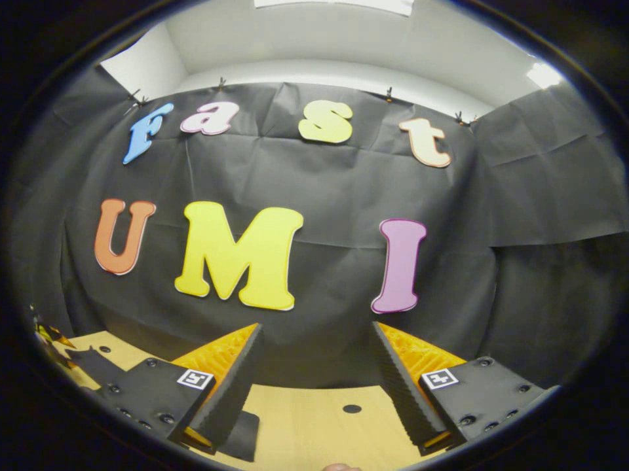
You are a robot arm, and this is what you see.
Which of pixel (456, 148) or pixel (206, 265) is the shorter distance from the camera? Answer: pixel (206, 265)
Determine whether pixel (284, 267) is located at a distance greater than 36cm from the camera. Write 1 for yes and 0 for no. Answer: 1
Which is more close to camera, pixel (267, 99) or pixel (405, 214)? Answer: pixel (405, 214)
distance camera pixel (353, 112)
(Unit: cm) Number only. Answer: 81
